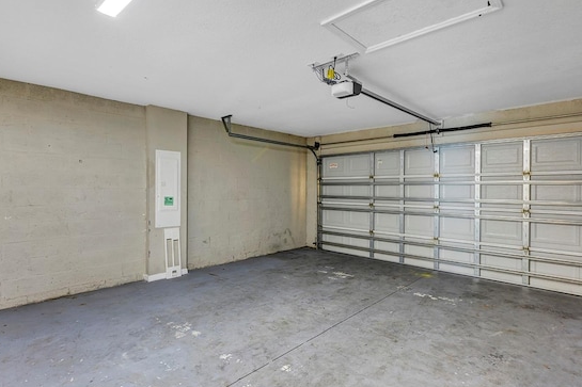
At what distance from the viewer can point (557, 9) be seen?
2.04 m

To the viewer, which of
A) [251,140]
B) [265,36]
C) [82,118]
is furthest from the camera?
[251,140]

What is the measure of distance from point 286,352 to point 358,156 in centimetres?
452

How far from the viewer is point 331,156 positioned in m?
6.72

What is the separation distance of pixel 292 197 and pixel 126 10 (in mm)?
5157

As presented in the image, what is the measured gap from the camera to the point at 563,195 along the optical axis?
13.8 ft

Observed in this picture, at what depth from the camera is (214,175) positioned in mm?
5371

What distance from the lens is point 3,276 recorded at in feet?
10.7

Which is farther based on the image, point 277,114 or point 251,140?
point 251,140

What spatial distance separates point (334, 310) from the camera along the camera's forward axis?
135 inches

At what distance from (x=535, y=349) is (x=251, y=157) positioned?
484 centimetres

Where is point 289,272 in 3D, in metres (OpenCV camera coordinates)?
(-0.03, 1.29, 4.99)

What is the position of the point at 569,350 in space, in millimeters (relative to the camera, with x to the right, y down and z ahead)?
(2372, 1337, 2681)

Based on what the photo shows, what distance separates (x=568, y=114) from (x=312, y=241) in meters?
4.89

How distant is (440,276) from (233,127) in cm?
435

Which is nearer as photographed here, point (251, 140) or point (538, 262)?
point (538, 262)

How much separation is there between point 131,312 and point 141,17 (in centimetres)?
285

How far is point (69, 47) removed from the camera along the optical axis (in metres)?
2.54

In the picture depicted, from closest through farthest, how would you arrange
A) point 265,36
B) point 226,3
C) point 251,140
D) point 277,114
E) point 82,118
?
point 226,3 → point 265,36 → point 82,118 → point 277,114 → point 251,140

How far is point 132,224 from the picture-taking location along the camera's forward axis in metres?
4.29

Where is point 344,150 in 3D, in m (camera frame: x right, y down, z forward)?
(1.12, -0.91, 6.50)

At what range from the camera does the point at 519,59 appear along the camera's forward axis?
284 cm
